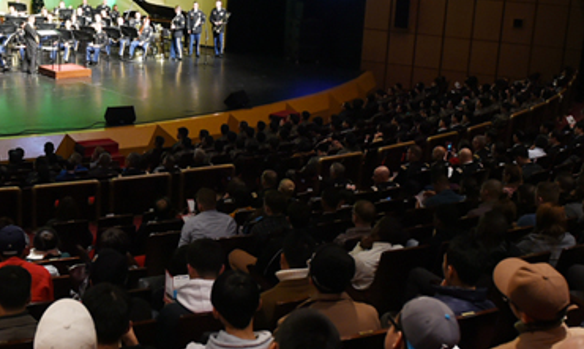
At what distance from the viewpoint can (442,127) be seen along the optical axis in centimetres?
1128

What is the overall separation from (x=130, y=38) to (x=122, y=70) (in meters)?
1.21

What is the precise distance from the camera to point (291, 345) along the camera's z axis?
2483mm

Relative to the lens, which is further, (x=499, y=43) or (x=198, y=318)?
(x=499, y=43)

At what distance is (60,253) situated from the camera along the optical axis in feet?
18.9

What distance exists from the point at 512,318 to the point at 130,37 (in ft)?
47.9

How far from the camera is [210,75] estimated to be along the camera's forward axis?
16.7 meters

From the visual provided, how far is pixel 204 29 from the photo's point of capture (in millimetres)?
21149

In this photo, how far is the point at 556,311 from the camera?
9.62ft

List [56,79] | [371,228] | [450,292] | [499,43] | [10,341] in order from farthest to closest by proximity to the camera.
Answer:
[499,43] > [56,79] > [371,228] > [450,292] > [10,341]

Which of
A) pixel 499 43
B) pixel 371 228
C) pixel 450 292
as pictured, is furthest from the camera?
pixel 499 43

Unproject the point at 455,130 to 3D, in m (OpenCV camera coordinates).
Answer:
(2.07, -0.56, 10.80)

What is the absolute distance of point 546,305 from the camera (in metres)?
2.92

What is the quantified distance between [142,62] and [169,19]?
4.46ft

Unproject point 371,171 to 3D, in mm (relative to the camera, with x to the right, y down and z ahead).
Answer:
(882, -36, 9428)

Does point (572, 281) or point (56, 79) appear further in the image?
point (56, 79)

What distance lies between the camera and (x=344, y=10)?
19828mm

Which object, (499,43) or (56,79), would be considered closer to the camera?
(56,79)

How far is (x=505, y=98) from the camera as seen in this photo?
13737mm

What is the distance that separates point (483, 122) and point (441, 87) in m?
3.32

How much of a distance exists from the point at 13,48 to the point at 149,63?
2.64m

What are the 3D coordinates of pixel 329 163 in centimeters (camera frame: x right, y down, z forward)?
(38, -11, 874)

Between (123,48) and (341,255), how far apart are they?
14.7 meters
